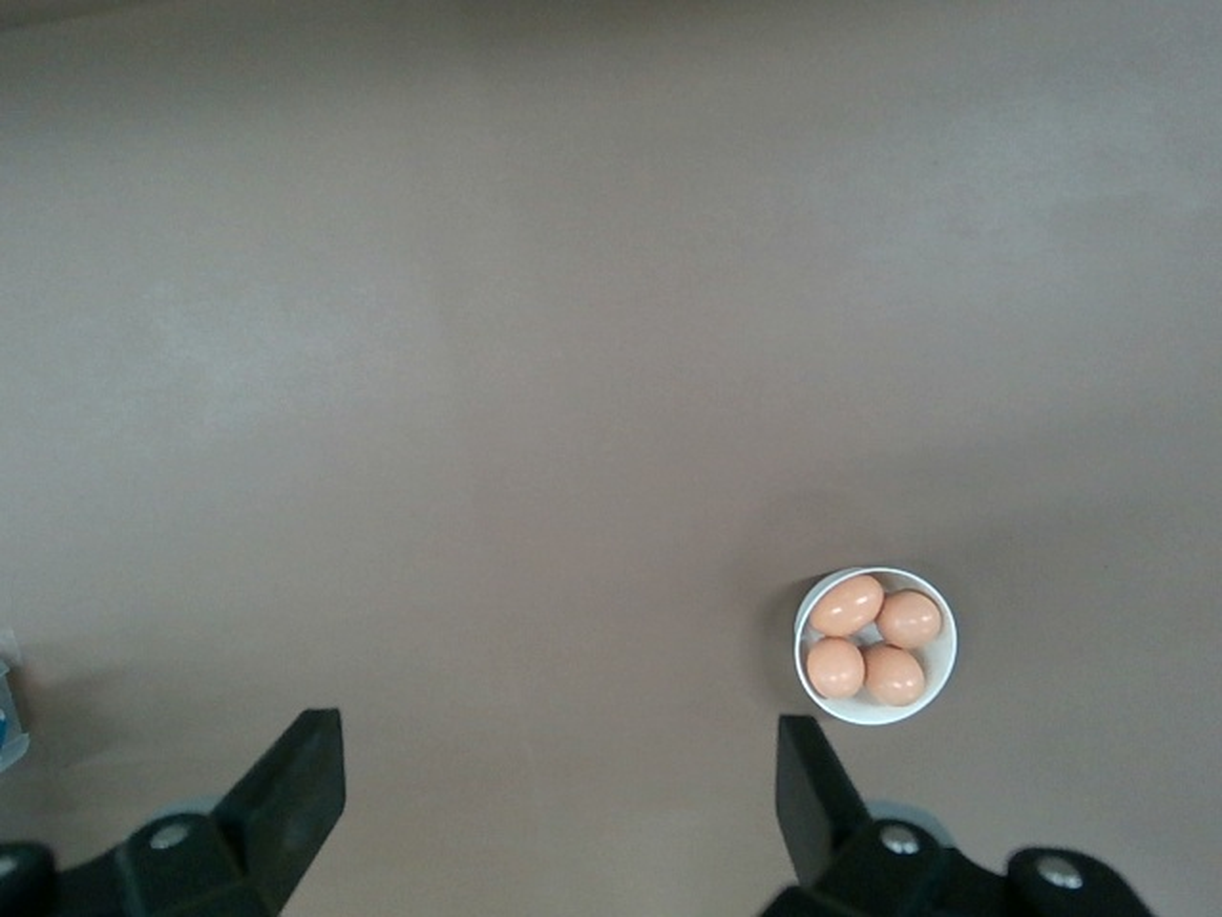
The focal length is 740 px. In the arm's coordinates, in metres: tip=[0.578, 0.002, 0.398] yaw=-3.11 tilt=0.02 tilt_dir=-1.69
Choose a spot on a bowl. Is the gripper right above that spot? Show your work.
Bowl: at (879, 646)
Spot straight below the gripper: (594, 490)
Offset right in the image: about 0.211 m
Offset up in the image: about -0.119 m
Image right, in the arm's axes = (cos(yaw), sin(yaw)) = (cos(-3.11), sin(-3.11)) = (-1.000, -0.032)
Image up, in the arm's axes = (-sin(yaw), cos(yaw)) = (0.032, -1.000)
Move = offset right * image right + offset up * image up = 0.211 * (-1.000, -0.032) + (-0.119) * (0.032, -1.000) = (-0.215, 0.112) m
Goal = tip + move = (0.578, 0.002) + (-0.215, 0.112) = (0.363, 0.114) m
Distance to move = sqrt((-0.215)^2 + 0.112^2) = 0.242 m
Lined up (within 0.02 m)? 0.242 >= 0.02, so no
